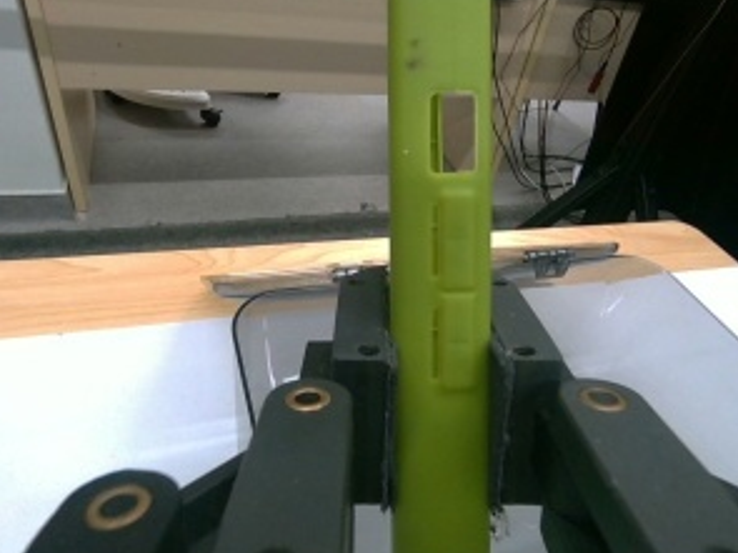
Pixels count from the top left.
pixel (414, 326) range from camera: 0.08m
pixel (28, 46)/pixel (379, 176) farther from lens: pixel (379, 176)
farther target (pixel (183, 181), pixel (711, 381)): pixel (183, 181)
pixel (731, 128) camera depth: 1.32m
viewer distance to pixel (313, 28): 1.26m
